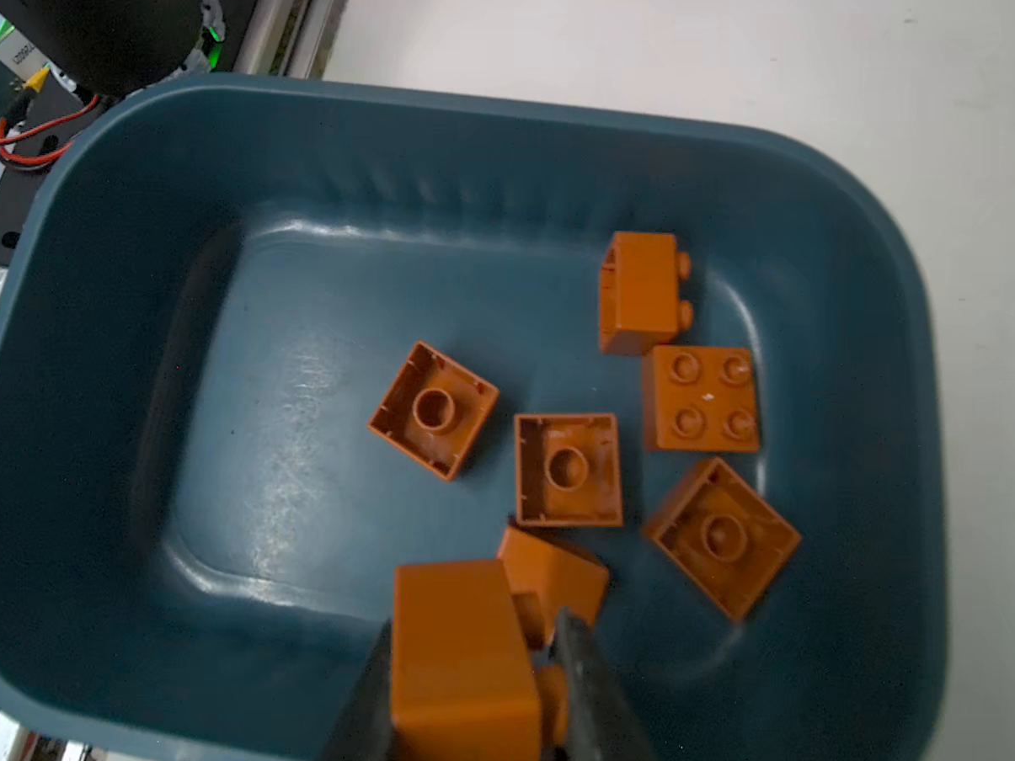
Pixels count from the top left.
Check whether the width of the small brown lego block seen at (439, 401) is under 0.55 inches. True or false?
Answer: false
Checking: how far is the small brown lego block seen at (439, 401) from the orange brick seen at (719, 531)? Use inches.
Answer: around 3.8 inches
Give the depth of the small brown lego block seen at (439, 401) relative to the camera. Use inches.
Answer: around 7.6 inches
